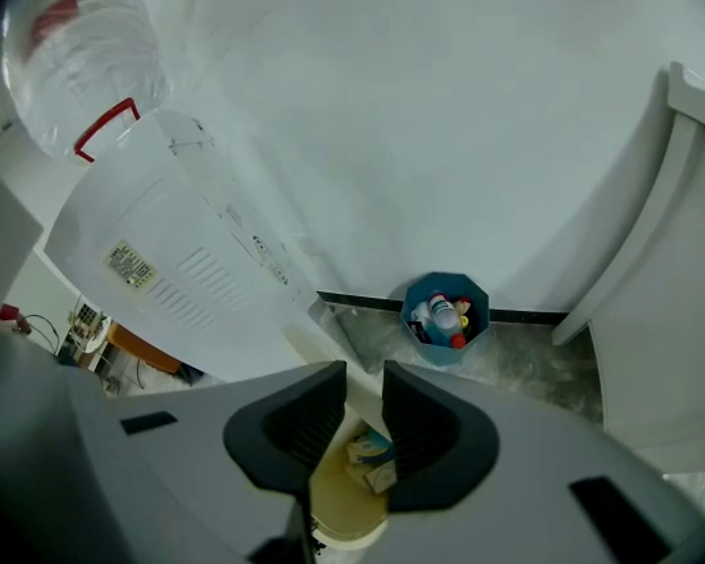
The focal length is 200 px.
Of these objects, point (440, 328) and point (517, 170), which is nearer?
point (517, 170)

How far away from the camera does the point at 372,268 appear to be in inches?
23.70

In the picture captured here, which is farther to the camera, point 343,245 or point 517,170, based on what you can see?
point 343,245

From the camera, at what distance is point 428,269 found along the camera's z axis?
0.52m

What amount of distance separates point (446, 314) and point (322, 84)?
547mm

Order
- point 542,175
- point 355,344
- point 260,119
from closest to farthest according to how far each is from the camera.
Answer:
point 542,175
point 260,119
point 355,344

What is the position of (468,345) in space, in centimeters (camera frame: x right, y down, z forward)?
(27.2, 15.7, 42.2)

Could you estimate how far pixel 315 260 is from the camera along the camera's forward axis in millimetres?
677

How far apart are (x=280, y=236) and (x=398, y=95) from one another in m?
0.53

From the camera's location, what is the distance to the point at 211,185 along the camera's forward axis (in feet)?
0.80

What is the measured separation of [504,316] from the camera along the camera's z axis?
56.8 centimetres

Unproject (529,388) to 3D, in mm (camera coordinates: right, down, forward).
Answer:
(546, 353, 459)

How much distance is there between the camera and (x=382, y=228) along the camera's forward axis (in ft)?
1.52

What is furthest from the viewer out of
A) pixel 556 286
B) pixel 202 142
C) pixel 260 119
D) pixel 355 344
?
pixel 355 344

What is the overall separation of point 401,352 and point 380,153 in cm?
63.4

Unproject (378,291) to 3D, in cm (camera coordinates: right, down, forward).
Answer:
(9.3, 3.5, 70.0)

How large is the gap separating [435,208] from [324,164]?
9.81 inches

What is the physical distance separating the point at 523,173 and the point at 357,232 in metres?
0.39

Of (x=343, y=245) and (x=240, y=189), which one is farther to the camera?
(x=343, y=245)

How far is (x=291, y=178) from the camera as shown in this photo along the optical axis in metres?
0.43

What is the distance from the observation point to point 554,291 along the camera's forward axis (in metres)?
0.41

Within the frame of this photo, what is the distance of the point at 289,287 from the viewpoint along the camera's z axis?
39.5 centimetres

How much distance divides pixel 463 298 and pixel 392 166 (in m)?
0.39
